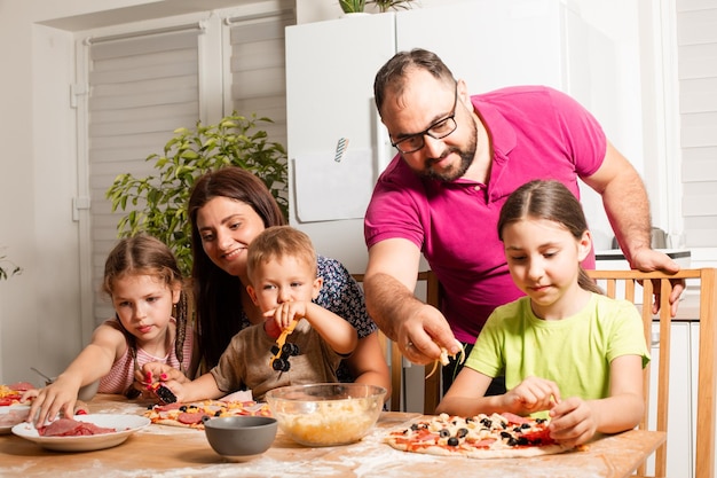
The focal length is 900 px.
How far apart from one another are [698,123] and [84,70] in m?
3.50

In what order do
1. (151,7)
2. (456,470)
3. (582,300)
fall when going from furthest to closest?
1. (151,7)
2. (582,300)
3. (456,470)

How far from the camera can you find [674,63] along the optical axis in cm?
372

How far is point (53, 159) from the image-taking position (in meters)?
5.27

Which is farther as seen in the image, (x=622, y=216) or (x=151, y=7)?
(x=151, y=7)

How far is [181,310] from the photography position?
94.0 inches

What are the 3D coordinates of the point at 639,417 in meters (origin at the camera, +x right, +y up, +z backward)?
(0.48, -0.31, -1.54)

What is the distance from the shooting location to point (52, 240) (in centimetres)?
524

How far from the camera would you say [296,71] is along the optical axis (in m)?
3.70

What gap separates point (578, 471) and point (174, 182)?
155 inches

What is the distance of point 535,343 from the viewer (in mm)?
1767

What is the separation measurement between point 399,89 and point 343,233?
162cm

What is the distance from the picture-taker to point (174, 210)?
415 centimetres

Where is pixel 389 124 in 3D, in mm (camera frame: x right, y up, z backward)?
(72, 262, -2047)

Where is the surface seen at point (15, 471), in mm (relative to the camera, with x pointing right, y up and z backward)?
(-548, -372, -1433)

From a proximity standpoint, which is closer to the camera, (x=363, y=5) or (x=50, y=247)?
(x=363, y=5)

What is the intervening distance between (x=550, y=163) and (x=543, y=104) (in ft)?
0.53

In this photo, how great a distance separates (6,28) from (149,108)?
0.96 m

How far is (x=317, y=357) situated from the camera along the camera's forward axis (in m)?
2.05

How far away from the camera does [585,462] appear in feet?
4.35

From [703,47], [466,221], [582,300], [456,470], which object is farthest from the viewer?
[703,47]

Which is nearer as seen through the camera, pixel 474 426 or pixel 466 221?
pixel 474 426

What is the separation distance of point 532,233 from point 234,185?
0.87 metres
